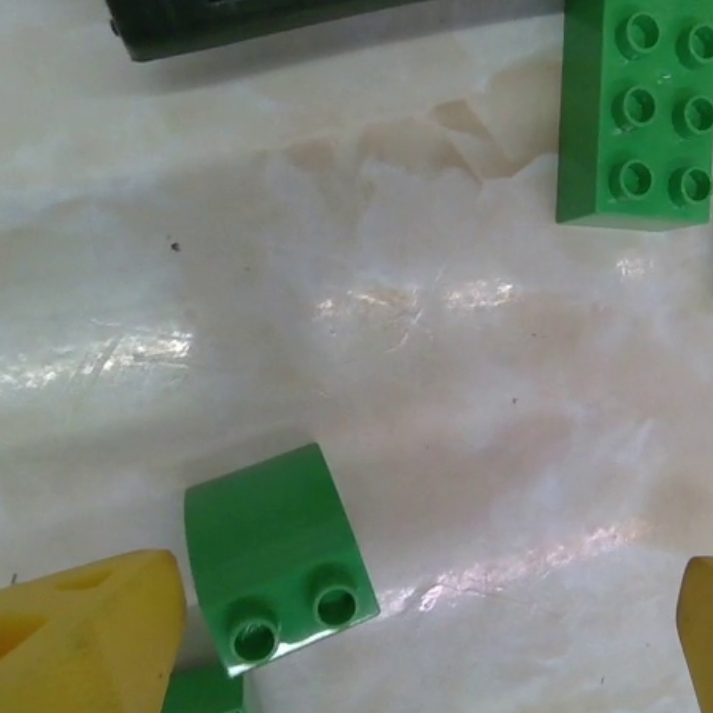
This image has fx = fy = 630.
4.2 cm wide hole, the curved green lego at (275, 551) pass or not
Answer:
Yes
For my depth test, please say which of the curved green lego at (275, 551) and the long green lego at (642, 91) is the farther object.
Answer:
long green lego
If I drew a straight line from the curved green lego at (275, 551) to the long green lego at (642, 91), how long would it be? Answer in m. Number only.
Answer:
0.124
